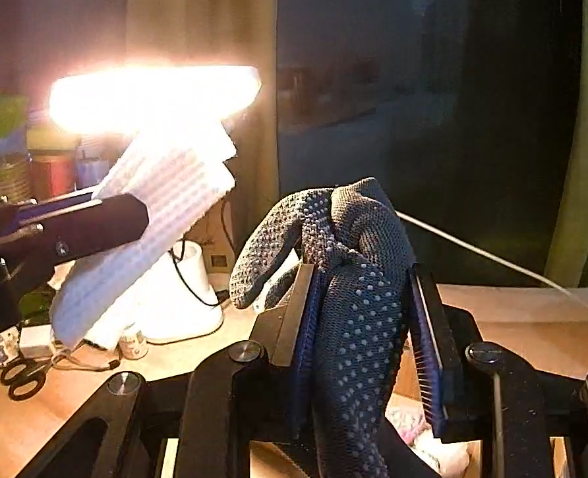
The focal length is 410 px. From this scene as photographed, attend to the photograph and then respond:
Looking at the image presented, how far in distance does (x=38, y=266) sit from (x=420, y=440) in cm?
27.9

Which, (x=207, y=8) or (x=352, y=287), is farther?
(x=207, y=8)

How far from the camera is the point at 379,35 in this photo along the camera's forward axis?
2.369ft

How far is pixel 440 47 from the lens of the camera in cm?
73.5

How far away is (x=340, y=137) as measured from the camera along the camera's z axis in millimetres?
797

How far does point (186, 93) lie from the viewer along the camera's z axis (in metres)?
0.269

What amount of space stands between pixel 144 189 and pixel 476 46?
32.18 inches

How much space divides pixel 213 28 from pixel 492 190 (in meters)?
0.689

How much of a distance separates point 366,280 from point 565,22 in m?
0.927

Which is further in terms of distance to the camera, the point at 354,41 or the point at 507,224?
the point at 507,224

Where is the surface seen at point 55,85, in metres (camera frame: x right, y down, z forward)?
(-0.161, -0.090, 0.219)

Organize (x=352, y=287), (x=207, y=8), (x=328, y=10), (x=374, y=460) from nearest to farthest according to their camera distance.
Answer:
1. (x=374, y=460)
2. (x=352, y=287)
3. (x=207, y=8)
4. (x=328, y=10)

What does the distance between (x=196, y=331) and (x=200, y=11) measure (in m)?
0.442

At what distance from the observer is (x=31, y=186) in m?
0.403

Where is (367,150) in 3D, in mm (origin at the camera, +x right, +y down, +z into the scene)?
(151, -182, 816)

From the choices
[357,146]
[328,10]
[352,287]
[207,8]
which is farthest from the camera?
[357,146]

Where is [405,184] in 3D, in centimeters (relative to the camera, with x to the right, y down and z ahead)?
(24.1, -11.7, 85.4)

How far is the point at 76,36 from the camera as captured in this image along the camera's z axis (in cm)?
54.7

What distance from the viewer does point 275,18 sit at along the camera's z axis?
0.486 meters

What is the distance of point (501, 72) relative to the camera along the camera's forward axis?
73.7 centimetres

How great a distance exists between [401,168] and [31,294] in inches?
28.74

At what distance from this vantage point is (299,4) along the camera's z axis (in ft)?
2.262
